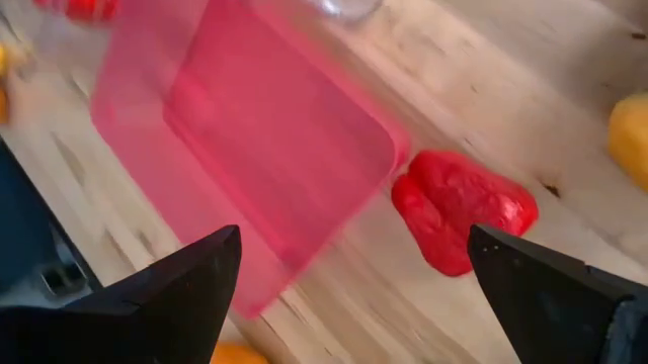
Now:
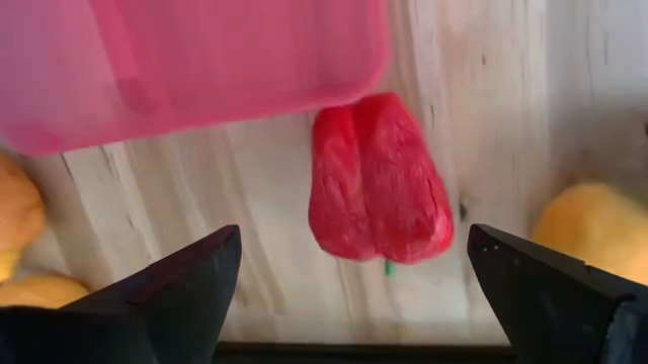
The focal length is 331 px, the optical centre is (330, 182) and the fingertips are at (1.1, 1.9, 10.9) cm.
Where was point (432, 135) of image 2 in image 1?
[481, 155]
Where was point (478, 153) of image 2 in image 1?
[523, 143]
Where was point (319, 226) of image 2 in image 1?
[436, 261]
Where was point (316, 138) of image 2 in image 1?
[398, 205]
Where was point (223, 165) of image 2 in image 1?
[362, 268]
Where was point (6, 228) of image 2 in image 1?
out of view
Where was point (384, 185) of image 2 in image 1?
[454, 205]
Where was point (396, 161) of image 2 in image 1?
[450, 186]
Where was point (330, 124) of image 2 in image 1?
[401, 192]
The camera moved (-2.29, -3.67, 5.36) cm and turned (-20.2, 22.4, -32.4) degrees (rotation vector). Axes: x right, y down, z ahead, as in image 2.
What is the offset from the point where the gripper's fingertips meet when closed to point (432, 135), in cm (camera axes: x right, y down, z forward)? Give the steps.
Match in image 1: (481, 155)
Lens distortion: small
With the camera's turn undone = (481, 155) rotated by (20.2, -22.4, 32.4) degrees = (375, 93)
Shift in x = 375 − 432 = -57 px
Pixels from centre = 375 − 330 = 45 px
Depth = (focal length × move right − pixels from centre × move ahead) ÷ shift = (331 × (-2.29) − 45 × 5.36) ÷ (-57) = (-757.99 − 241.2) ÷ (-57) = -999.19 ÷ (-57) = 17.5 cm
Right of the camera = (x − centre x) × depth ÷ focal length = (432 − 330) × 17.5 ÷ 331 = 5.4 cm
Down from the camera = (y − centre y) × depth ÷ focal length = (135 − 182) × 17.5 ÷ 331 = -2.5 cm
Offset = (right, down, depth) − fingertips = (5.4, -2.5, 17.5) − (1.1, 1.9, 10.9) = (4.3, -4.4, 6.6) cm
Between the fingers? no
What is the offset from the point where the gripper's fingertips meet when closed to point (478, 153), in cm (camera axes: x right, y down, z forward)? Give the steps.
Match in image 1: (523, 143)
Lens distortion: small
With the camera's turn undone = (523, 143) rotated by (20.2, -22.4, 32.4) degrees = (408, 105)
Shift in x = 408 − 478 = -70 px
Pixels from centre = 408 − 330 = 78 px
Depth = (focal length × move right − pixels from centre × move ahead) ÷ shift = (331 × (-2.29) − 78 × 5.36) ÷ (-70) = (-757.99 − 418.08) ÷ (-70) = -1176.07 ÷ (-70) = 16.8 cm
Right of the camera = (x − centre x) × depth ÷ focal length = (478 − 330) × 16.8 ÷ 331 = 7.5 cm
Down from the camera = (y − centre y) × depth ÷ focal length = (153 − 182) × 16.8 ÷ 331 = -1.5 cm
Offset = (right, down, depth) − fingertips = (7.5, -1.5, 16.8) − (1.1, 1.9, 10.9) = (6.4, -3.4, 5.9) cm
Between the fingers? no
